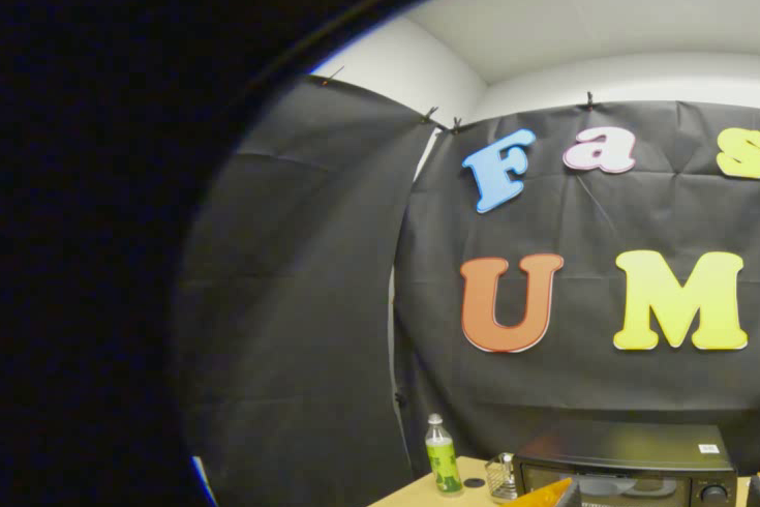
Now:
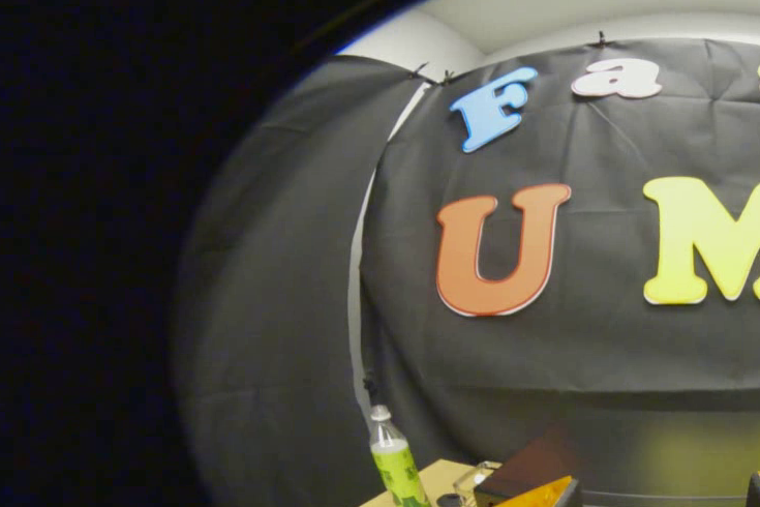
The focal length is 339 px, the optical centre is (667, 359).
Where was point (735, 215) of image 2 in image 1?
[682, 282]
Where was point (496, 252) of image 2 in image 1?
[508, 305]
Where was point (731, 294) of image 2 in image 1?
[675, 343]
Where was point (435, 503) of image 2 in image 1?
[463, 484]
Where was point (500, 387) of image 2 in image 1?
[512, 404]
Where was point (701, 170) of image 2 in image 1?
[660, 242]
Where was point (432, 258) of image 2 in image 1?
[458, 304]
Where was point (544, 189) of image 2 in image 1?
[543, 258]
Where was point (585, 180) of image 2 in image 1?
[573, 250]
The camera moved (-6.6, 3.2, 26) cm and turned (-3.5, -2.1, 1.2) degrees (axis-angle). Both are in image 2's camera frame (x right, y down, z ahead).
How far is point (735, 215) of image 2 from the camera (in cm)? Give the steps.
In image 1: (682, 282)
Lens distortion: too large to triangulate
Depth ≈ 60.1 cm
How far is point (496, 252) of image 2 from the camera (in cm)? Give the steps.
In image 1: (508, 305)
Lens distortion: too large to triangulate
Depth ≈ 58.1 cm
